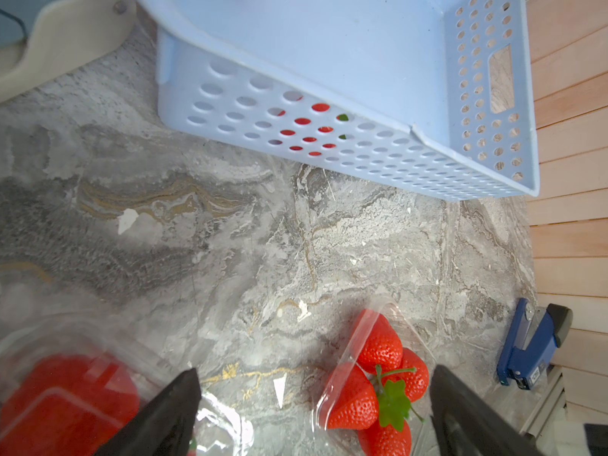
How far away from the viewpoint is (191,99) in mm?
111

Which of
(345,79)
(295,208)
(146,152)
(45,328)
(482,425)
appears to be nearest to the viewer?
(482,425)

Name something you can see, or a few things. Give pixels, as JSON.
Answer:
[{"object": "clear container", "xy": [334, 369]}]

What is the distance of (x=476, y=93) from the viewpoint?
27.9 cm

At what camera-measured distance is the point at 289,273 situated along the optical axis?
7.01 inches

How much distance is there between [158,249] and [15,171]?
6.1 centimetres

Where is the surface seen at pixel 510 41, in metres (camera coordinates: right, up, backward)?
(0.213, 0.179, -0.258)

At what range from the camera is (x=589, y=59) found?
1.448 ft

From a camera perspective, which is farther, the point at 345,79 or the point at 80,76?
the point at 345,79

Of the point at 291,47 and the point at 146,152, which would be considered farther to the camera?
the point at 291,47

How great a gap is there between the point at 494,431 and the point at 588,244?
63.3cm

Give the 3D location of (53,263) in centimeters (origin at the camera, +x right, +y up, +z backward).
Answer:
(-10.9, -1.5, -11.6)

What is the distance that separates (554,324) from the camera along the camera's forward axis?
35.0 centimetres

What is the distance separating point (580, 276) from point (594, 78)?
0.339 meters

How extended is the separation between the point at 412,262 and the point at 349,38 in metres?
0.205

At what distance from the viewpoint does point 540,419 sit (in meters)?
0.417

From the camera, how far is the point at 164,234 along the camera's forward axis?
14.0 cm

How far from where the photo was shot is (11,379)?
10.6 centimetres
